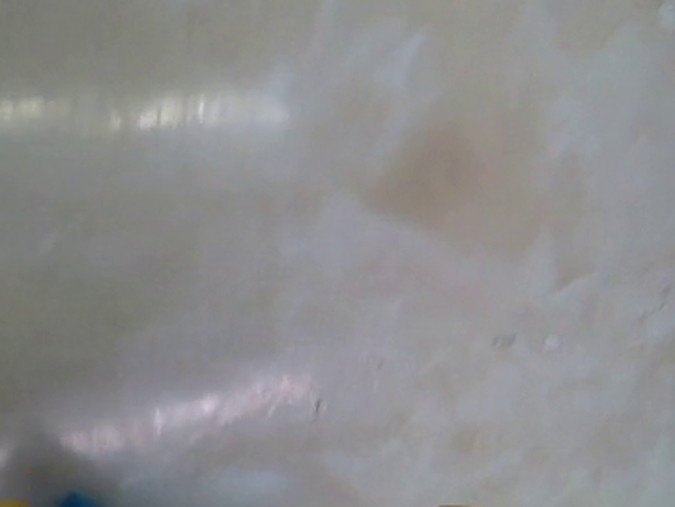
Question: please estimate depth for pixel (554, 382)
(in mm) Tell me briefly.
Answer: The estimated depth of pixel (554, 382) from the camera is 186 mm.

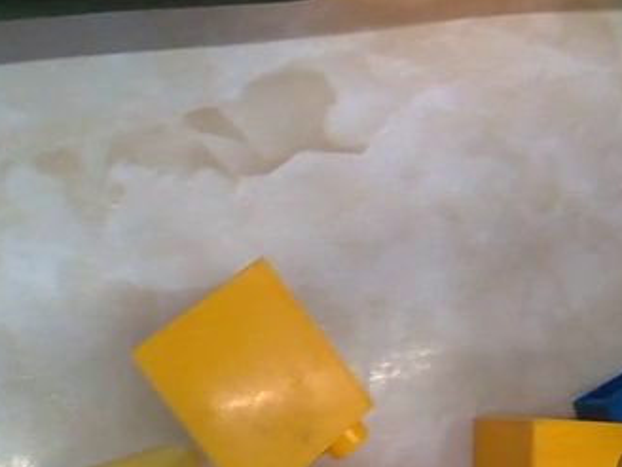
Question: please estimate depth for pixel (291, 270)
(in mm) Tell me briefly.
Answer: The estimated depth of pixel (291, 270) from the camera is 188 mm.

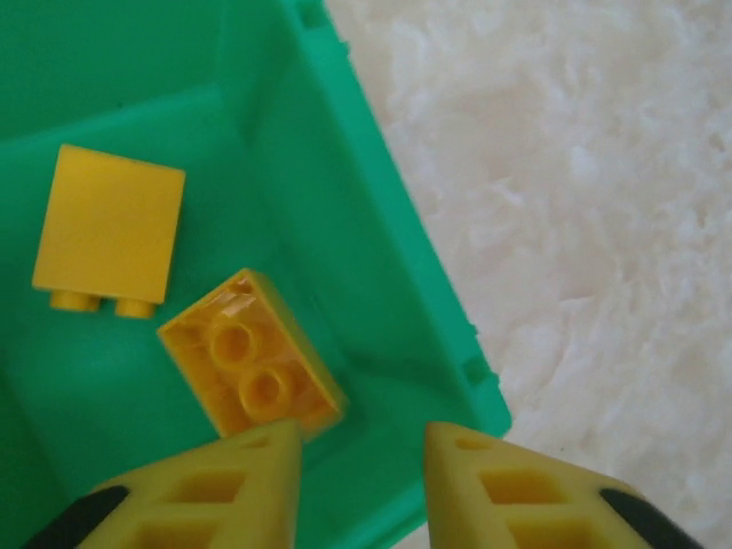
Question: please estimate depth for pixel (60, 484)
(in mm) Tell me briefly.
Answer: The estimated depth of pixel (60, 484) from the camera is 136 mm.

